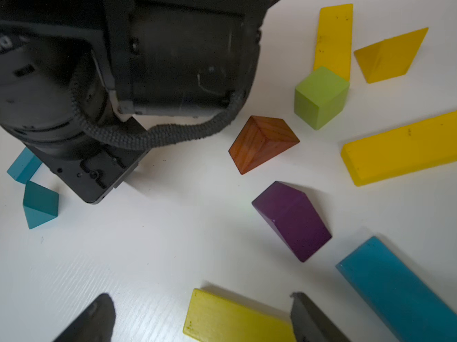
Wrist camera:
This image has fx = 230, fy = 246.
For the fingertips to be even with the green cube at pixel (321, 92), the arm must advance 133 mm.
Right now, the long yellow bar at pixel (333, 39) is 253 mm from the gripper tips.
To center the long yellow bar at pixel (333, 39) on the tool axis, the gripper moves 129 mm to the right and 100 mm up.
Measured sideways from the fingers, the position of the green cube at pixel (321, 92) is 98 mm to the right.
